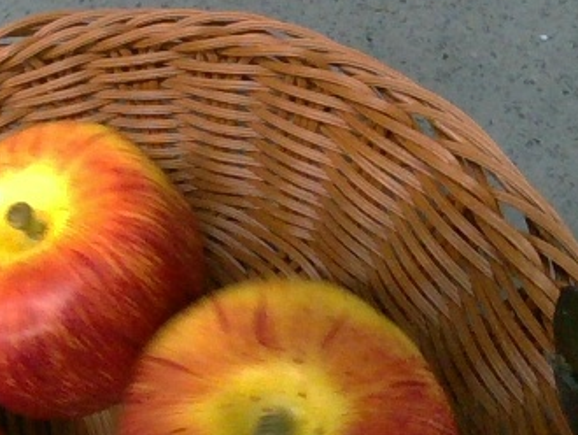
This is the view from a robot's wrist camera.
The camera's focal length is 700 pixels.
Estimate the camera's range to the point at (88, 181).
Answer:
0.160m
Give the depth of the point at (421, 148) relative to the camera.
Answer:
0.183m
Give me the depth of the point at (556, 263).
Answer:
0.170m
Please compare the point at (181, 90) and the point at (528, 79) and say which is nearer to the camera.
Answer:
The point at (181, 90)
